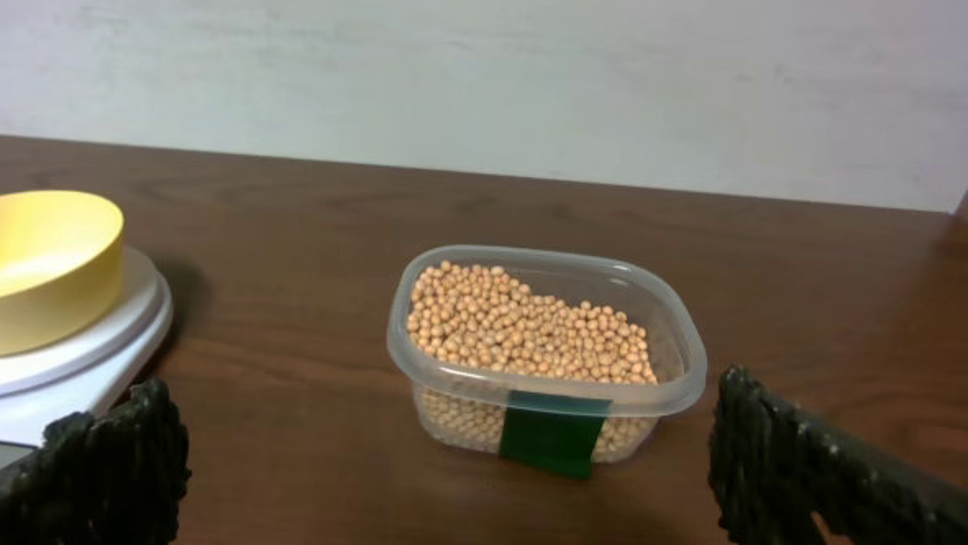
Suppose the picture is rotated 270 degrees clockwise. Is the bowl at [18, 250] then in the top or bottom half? bottom
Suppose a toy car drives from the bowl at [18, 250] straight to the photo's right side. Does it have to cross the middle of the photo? yes
